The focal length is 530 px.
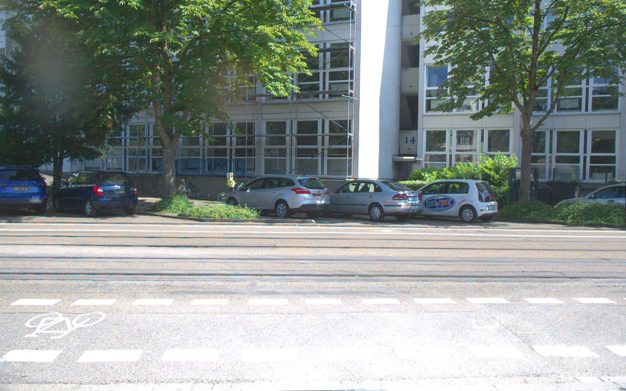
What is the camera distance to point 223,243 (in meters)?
11.5

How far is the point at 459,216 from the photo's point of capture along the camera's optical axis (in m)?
18.6

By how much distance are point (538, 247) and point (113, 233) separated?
1007 centimetres

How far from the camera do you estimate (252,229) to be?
14486 mm

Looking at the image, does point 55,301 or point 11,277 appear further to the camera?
point 11,277

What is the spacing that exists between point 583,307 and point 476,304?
1310mm

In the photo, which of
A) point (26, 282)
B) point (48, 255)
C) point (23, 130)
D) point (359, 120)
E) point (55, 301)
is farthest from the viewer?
point (359, 120)

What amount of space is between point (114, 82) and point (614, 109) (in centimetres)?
2643

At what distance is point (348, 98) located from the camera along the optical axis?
26474 mm

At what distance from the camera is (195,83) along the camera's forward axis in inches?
753

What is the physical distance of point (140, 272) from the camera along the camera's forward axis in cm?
799

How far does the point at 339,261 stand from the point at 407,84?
83.6 feet

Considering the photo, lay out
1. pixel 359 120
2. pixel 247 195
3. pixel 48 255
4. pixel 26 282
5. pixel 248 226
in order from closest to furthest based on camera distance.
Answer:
1. pixel 26 282
2. pixel 48 255
3. pixel 248 226
4. pixel 247 195
5. pixel 359 120

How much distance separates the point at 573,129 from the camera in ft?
99.6

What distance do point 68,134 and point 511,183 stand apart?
19650 mm

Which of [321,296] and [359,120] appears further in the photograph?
[359,120]

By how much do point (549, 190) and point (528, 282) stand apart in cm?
1853

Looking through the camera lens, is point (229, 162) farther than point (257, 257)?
Yes

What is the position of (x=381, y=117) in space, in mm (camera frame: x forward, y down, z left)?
(29804, -4039, -3597)

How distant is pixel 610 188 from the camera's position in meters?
20.9

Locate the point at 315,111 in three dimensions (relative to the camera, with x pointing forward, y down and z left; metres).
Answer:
(27.05, -3.94, 0.12)

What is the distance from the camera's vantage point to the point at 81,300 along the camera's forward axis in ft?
21.3

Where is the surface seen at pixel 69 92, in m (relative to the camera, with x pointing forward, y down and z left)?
(21.77, -3.94, 10.28)
